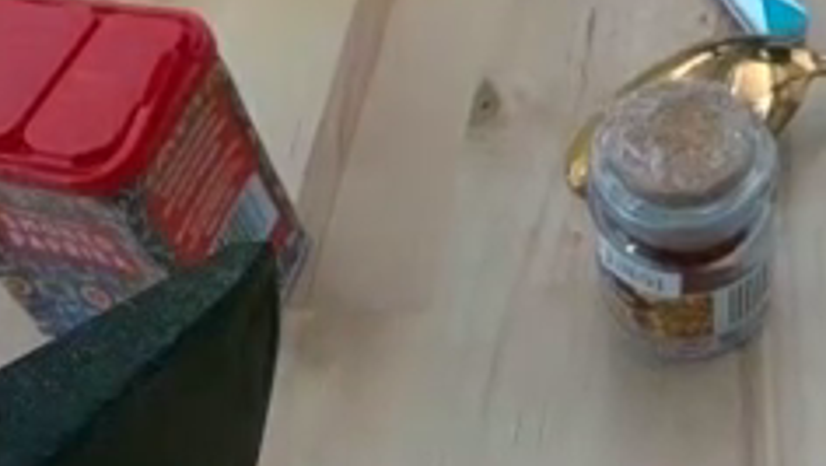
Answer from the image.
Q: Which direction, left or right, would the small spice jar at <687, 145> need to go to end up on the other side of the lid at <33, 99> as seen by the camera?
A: left
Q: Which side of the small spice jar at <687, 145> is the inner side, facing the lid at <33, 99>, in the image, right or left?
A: left
